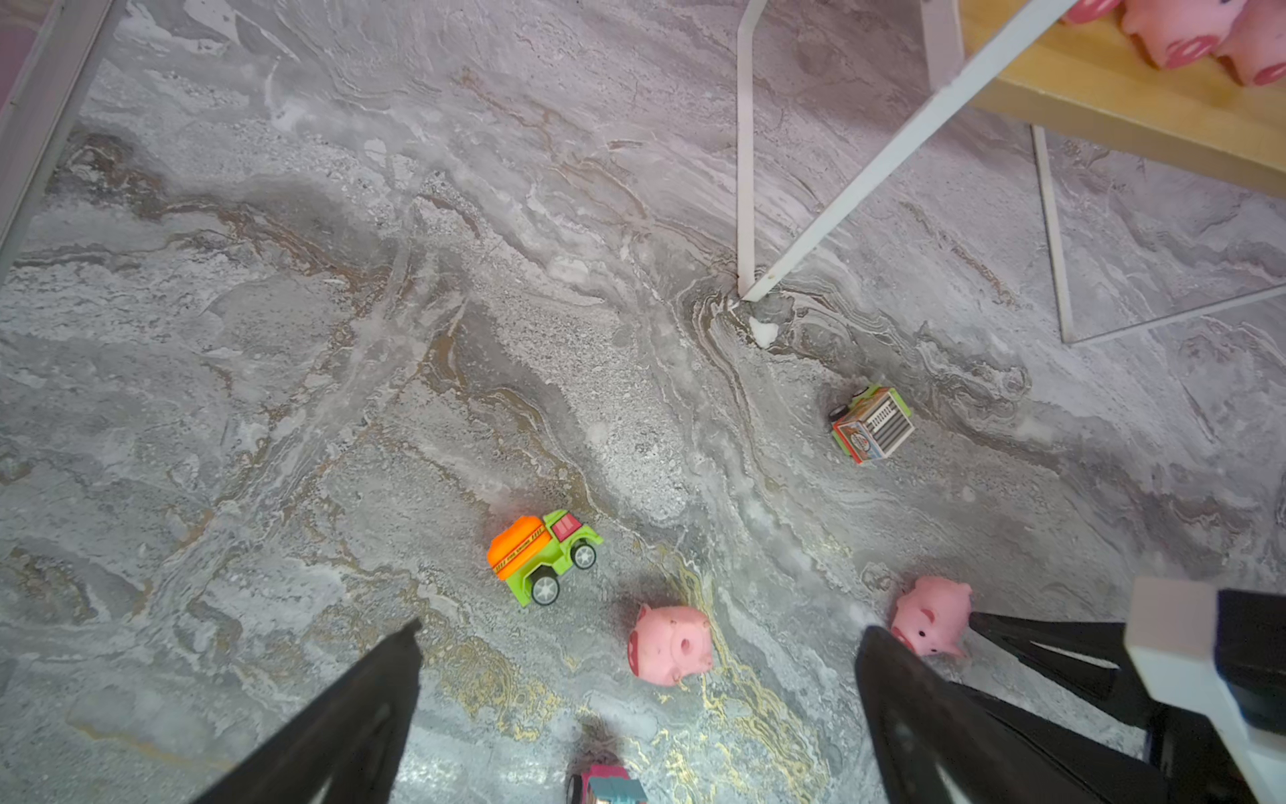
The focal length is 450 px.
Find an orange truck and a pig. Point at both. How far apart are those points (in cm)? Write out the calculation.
Orange truck: at (538, 548), depth ≈ 21.3 cm
Pig: at (931, 618), depth ≈ 26.7 cm
Difference across the image ≈ 22.8 cm
Depth difference = 26.7 - 21.3 = 5.4 cm
Total distance = sqrt(difference across the image^2 + depth difference^2) = sqrt(22.8^2 + 5.4^2) = 23.4 cm
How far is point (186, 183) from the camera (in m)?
0.23
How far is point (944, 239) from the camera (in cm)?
35.1
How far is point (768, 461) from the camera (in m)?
0.28
